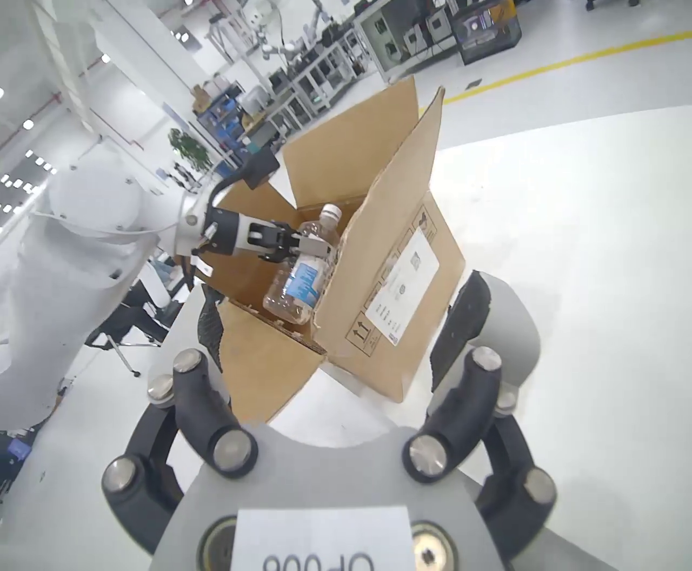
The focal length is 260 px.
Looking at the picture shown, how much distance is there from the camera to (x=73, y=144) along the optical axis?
4658 mm

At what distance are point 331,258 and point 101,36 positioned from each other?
19.011 ft

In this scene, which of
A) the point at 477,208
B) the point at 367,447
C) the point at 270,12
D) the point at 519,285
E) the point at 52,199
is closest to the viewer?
the point at 367,447

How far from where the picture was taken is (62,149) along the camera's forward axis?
4580mm

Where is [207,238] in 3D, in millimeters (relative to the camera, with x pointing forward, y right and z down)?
(295, -146, -44)

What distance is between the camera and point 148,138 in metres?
4.981

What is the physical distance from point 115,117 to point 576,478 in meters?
7.064

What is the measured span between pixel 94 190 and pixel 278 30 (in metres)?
5.612

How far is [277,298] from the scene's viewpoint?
1.129ft

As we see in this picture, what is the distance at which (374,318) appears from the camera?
0.264 metres

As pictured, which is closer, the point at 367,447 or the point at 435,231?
the point at 367,447

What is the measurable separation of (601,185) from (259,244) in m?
0.475

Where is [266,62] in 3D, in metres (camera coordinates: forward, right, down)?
(4.319, -1.194, -3.732)

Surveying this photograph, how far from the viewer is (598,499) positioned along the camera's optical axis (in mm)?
185

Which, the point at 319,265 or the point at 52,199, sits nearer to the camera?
the point at 52,199

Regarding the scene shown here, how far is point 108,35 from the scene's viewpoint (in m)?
3.418

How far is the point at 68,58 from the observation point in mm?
3455

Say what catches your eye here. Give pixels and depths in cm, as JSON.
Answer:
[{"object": "bottle", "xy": [303, 276], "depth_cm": 34.5}]
